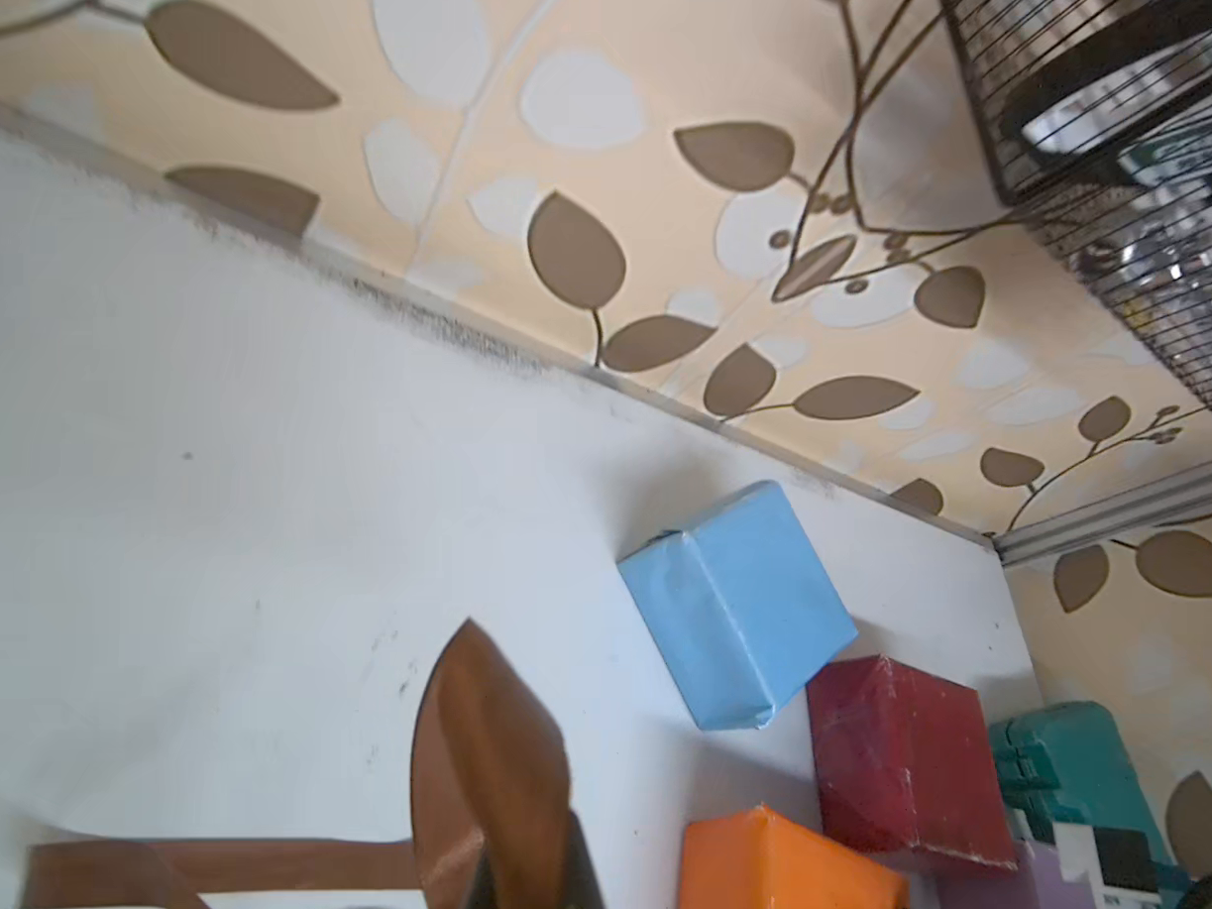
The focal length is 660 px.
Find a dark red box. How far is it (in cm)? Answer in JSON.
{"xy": [904, 758], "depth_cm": 49.4}
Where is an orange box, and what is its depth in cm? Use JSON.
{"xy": [771, 886], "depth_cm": 38.4}
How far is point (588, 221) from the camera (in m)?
0.50
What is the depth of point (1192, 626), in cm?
74.4
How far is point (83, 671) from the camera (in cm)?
32.6
